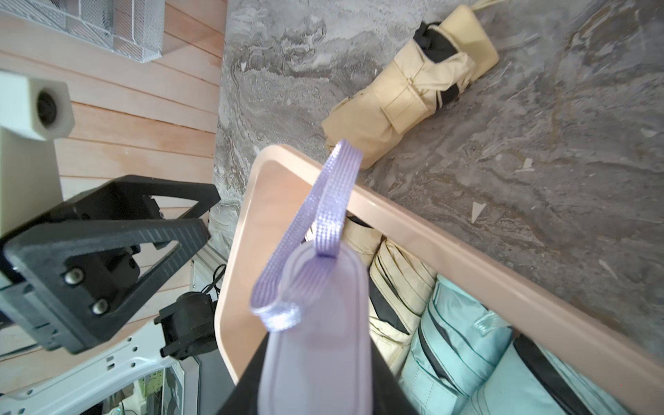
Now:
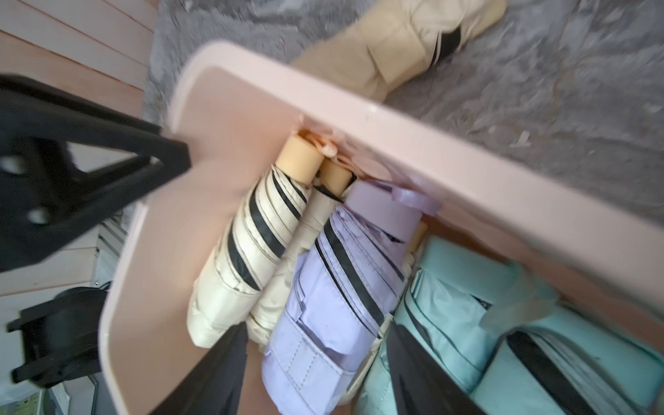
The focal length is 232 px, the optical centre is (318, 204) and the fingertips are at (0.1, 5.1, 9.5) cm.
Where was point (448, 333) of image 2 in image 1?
[462, 333]
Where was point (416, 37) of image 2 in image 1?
[417, 96]
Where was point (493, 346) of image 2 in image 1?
[502, 345]
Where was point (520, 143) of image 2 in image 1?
[525, 168]
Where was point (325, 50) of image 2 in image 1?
[348, 111]
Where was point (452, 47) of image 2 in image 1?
[453, 96]
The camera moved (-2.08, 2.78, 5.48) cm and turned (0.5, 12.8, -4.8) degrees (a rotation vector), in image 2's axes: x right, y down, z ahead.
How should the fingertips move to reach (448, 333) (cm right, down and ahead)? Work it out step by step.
Match in image 1: (462, 333)
Lens distortion: small
Corrected for the turn = (462, 333) rotated by (-0.5, -12.8, 4.8) degrees = (389, 331)
Parallax in x = 389 − 448 = -59 px
Pixels from centre = 389 − 318 = 71 px
Depth = (focal length × move right − pixels from centre × move ahead) ÷ parallax = (232 × (-2.08) − 71 × 5.48) ÷ (-59) = (-482.56 − 389.08) ÷ (-59) = -871.64 ÷ (-59) = 14.8 cm
Right of the camera ≈ 8.3 cm
Down from the camera ≈ 7.7 cm
From the fingertips = (right, down, depth) − fingertips = (8.3, 7.7, 14.8) − (0.1, 5.1, 9.5) = (8.2, 2.6, 5.3) cm
Between the fingers? no
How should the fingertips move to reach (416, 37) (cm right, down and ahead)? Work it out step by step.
Match in image 1: (417, 96)
Lens distortion: small
Corrected for the turn = (417, 96) rotated by (-0.5, -12.8, 4.8) degrees = (368, 112)
Parallax in y = 112 − 37 = 75 px
Pixels from centre = 112 − 204 = -92 px
Depth = (focal length × move down − pixels from centre × move ahead) ÷ parallax = (232 × 2.78 − (-92) × 5.48) ÷ 75 = (644.96 − (-504.16)) ÷ 75 = 1149.12 ÷ 75 = 15.3 cm
Right of the camera ≈ 6.5 cm
Down from the camera ≈ -10.3 cm
From the fingertips = (right, down, depth) − fingertips = (6.5, -10.3, 15.3) − (0.1, 5.1, 9.5) = (6.4, -15.4, 5.8) cm
Between the fingers? no
